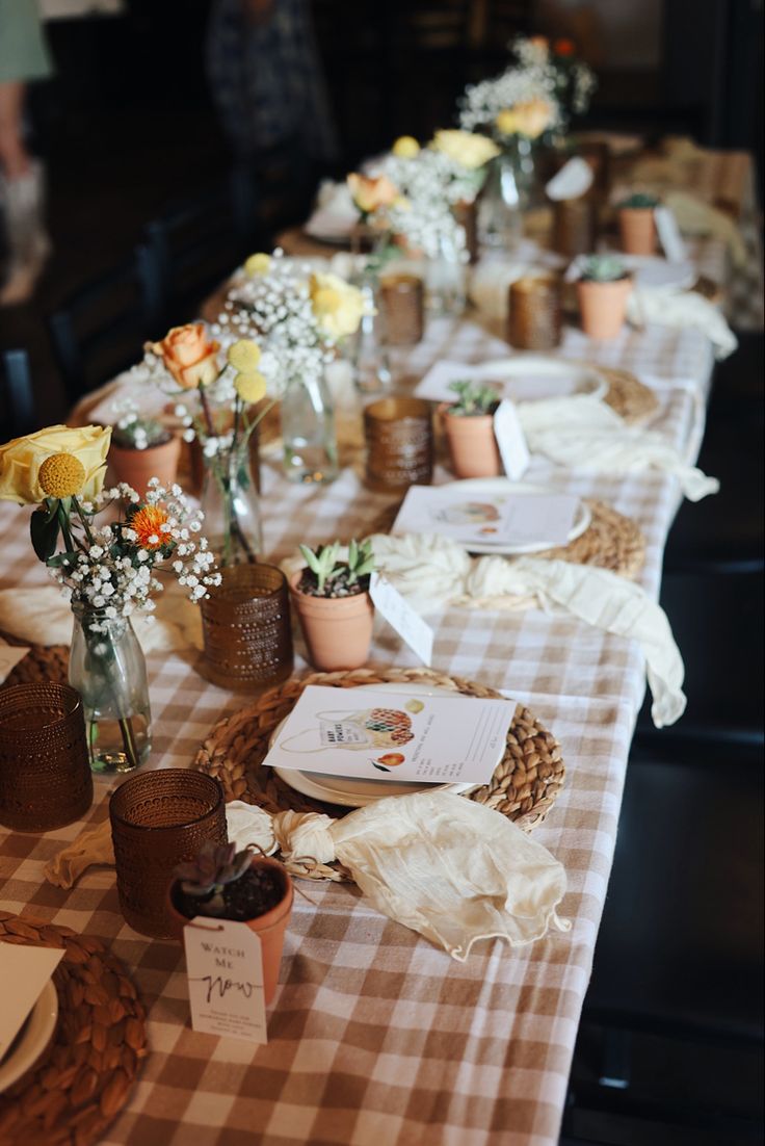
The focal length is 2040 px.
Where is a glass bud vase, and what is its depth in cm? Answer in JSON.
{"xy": [111, 688], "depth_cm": 171.9}
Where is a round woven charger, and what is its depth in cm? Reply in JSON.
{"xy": [269, 792], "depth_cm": 168.6}
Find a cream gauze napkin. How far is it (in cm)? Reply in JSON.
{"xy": [550, 589], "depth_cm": 197.0}
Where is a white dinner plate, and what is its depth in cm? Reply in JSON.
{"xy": [357, 785], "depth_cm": 167.8}
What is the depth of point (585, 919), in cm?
154.2
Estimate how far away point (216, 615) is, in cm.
183.5
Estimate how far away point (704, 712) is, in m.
2.245
